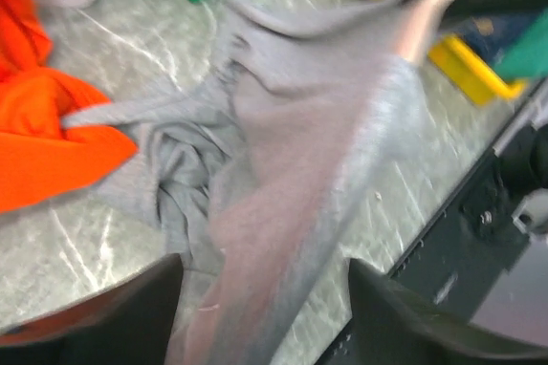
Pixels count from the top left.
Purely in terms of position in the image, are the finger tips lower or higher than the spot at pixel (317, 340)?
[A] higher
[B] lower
[A]
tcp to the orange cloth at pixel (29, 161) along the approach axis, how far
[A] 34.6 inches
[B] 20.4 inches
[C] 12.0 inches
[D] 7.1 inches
[D]
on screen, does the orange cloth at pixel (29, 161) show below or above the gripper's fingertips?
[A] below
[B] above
[B]
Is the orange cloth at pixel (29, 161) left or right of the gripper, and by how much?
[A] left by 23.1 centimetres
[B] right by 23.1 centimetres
[A]
